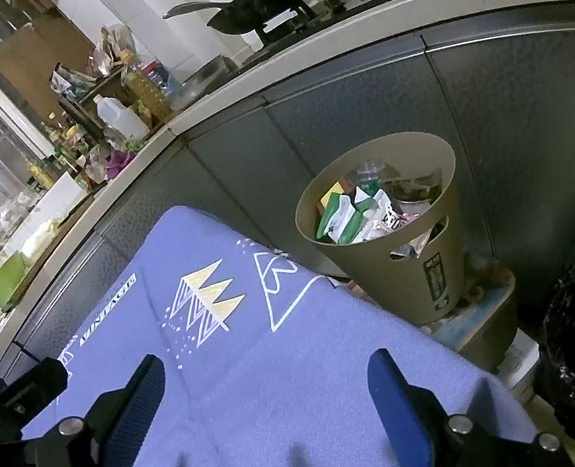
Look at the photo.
> Next: pixel (293, 396) or the bin at pixel (433, 282), which is closer to the camera?
pixel (293, 396)
> Next: pixel (361, 208) or pixel (439, 429), which is closer to the camera?
pixel (439, 429)
> Next: pixel (425, 284) or pixel (390, 245), which is closer to the camera?
pixel (390, 245)
> What distance is pixel (124, 283) from the camera at?
about 55.6 cm
> Range to pixel (407, 103)?
about 49.9 cm
> What's the distance between pixel (361, 208) and the bin at pixel (433, 282)?
about 12.6 cm
> Tell me how far it is between pixel (293, 396) and pixel (390, 245).
about 17.7 cm
